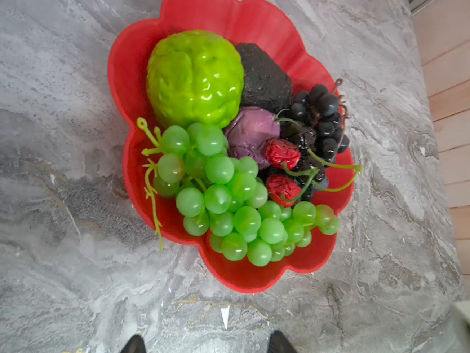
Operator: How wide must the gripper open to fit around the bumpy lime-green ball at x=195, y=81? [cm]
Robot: About 7.0 cm, judging by the image.
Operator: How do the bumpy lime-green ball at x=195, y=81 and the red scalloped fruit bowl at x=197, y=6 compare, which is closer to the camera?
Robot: I'd say the bumpy lime-green ball.
